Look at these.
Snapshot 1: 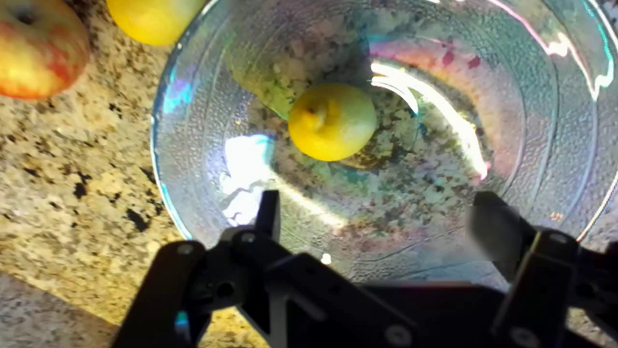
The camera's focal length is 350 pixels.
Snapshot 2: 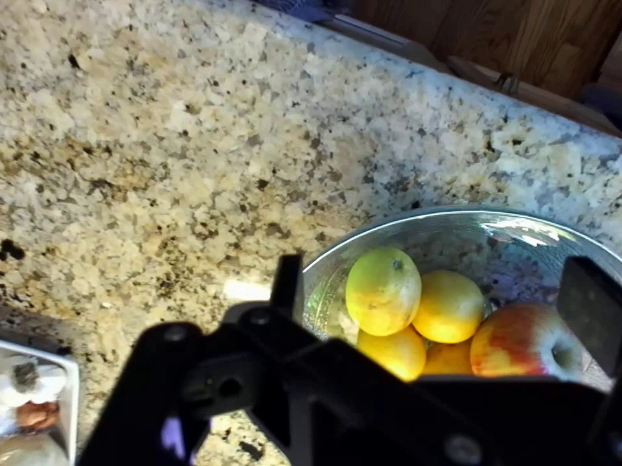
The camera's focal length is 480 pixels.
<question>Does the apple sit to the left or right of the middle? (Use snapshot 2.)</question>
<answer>right</answer>
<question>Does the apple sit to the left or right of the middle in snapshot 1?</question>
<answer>left</answer>
